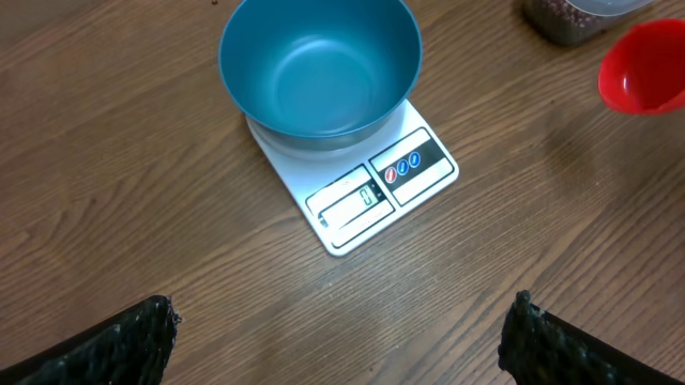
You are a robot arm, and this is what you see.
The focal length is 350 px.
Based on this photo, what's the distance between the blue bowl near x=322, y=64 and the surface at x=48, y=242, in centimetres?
around 32.3 cm
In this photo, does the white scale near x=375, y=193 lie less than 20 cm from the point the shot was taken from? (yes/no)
no
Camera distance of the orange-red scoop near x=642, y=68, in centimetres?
around 25.9 cm
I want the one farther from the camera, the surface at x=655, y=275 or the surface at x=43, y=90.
the surface at x=43, y=90
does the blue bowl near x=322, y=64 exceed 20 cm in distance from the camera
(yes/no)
yes
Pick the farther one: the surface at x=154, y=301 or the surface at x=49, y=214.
the surface at x=49, y=214
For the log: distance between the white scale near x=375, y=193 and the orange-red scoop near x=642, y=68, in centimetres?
around 22.8 cm
